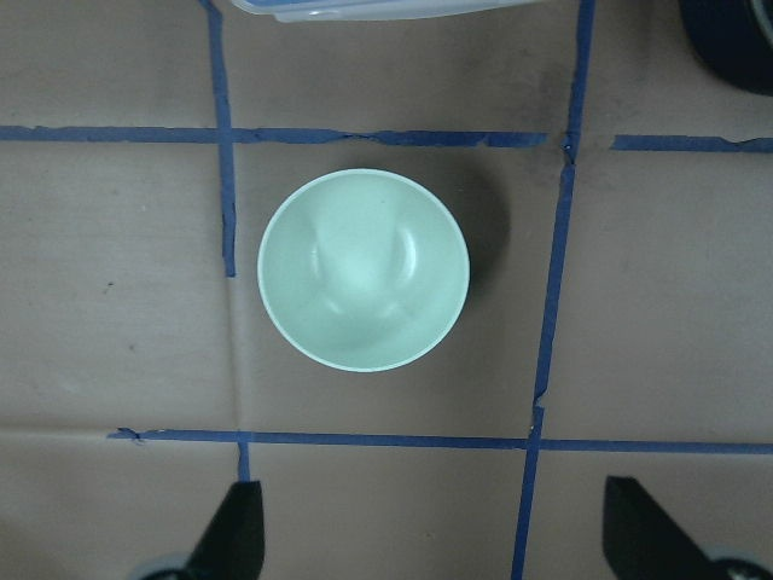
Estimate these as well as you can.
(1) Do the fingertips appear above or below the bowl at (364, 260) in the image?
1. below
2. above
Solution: 1
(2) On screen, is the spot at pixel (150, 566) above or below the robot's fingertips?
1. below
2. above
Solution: 1
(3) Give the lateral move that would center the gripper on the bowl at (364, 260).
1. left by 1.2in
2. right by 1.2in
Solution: 1
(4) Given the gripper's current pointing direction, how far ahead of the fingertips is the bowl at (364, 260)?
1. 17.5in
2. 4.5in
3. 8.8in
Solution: 3
